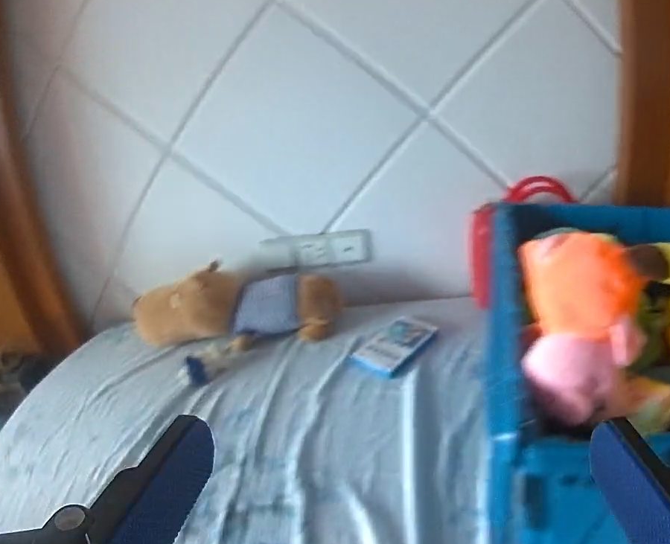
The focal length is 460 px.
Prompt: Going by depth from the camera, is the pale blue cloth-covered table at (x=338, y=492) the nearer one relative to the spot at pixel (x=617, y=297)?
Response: no

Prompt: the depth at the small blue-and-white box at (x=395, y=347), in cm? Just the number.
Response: 96.0

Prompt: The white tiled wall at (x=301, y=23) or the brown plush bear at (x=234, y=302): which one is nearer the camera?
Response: white tiled wall

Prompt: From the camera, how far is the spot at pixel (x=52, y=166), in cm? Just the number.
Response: 107.0

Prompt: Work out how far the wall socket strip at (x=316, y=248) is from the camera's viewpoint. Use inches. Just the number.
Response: 44.2

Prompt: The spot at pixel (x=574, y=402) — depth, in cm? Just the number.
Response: 38.2

